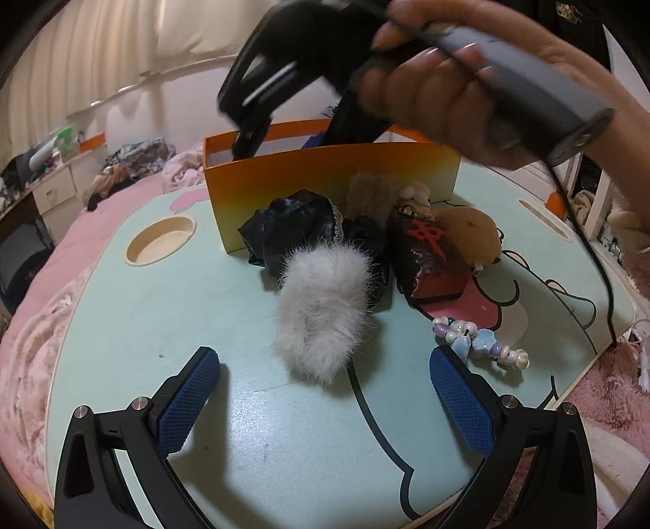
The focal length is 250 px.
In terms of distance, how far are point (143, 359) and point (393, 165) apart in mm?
214

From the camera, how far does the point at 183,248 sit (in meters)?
0.178

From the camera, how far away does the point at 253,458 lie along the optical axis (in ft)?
0.249

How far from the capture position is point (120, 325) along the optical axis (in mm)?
120

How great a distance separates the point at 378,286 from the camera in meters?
0.127

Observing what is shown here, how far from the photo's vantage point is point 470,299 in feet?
0.451

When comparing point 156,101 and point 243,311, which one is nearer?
point 243,311

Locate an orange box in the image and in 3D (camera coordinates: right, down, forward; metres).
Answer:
[325, 171], at (0.000, -0.072, 0.161)

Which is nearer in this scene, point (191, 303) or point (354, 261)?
point (354, 261)

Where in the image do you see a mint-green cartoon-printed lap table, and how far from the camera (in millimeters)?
[162, 309], 132 millimeters

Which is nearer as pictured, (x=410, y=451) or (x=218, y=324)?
(x=410, y=451)

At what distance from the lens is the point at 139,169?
0.965 meters

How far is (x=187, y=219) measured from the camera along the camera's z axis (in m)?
0.211

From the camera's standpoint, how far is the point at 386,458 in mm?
76

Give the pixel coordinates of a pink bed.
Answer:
[48, 293]

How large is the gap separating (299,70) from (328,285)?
12.5 cm

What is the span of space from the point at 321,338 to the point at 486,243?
0.125 m

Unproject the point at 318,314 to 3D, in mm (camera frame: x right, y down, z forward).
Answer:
(-2, 13, 89)

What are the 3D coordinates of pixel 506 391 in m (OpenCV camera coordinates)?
(0.090, 0.057, 0.090)

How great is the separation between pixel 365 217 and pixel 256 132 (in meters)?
0.092
